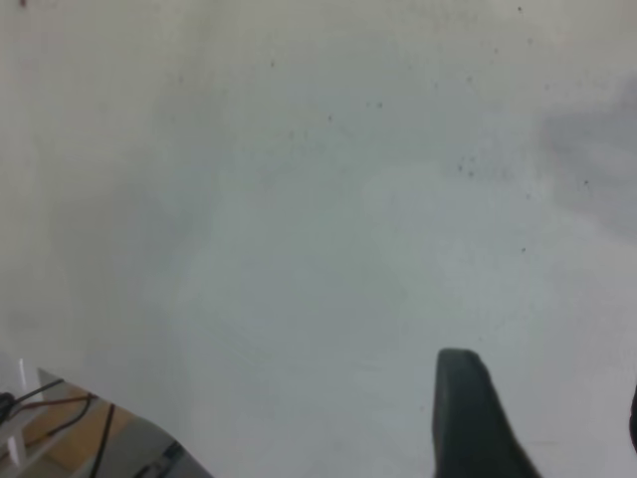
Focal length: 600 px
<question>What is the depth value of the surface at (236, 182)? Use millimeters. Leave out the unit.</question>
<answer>271</answer>
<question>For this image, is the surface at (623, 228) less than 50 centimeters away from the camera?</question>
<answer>yes</answer>
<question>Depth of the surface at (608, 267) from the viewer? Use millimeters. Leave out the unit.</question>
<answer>214</answer>
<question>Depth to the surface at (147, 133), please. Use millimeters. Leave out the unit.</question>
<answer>281</answer>
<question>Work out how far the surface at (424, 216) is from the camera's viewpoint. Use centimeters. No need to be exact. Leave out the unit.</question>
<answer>24</answer>
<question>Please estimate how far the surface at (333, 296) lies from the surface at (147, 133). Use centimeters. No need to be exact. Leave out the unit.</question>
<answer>11</answer>
